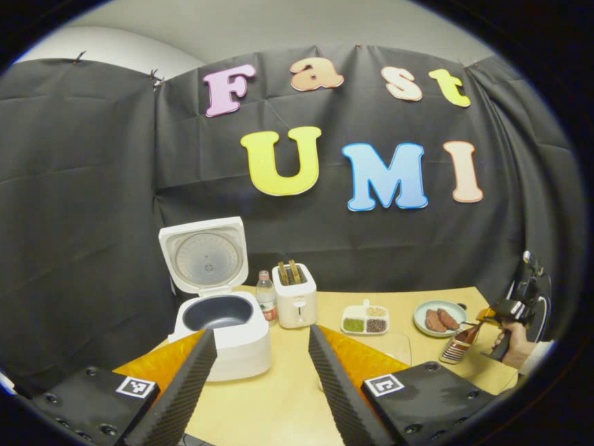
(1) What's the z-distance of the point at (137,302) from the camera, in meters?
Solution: 0.82 meters
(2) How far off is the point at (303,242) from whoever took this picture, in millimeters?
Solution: 1034 millimeters
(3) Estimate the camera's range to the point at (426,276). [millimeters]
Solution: 924 millimeters
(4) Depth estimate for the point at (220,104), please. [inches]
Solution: 39 inches
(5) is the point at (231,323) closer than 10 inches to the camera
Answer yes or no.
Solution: No
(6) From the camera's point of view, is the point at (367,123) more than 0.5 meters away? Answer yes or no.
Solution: Yes
